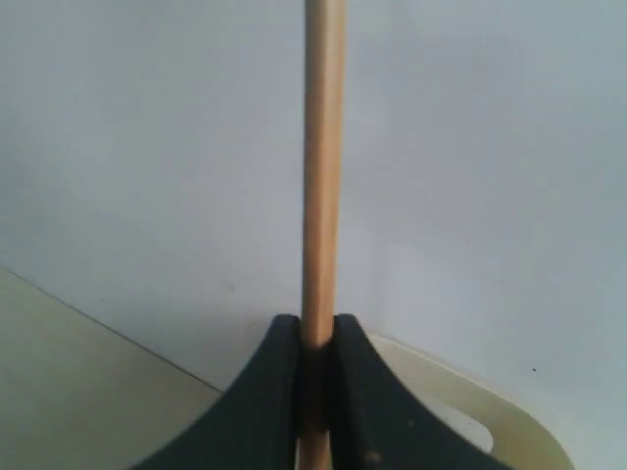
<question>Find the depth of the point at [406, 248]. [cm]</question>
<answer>About 31.3 cm.</answer>
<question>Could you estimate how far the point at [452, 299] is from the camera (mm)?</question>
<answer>About 308 mm.</answer>
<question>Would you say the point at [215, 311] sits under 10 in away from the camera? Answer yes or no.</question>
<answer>No.</answer>
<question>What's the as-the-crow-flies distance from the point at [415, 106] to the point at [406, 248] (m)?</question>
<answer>About 0.092 m.</answer>
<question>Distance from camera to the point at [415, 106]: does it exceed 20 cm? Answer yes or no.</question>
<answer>Yes.</answer>
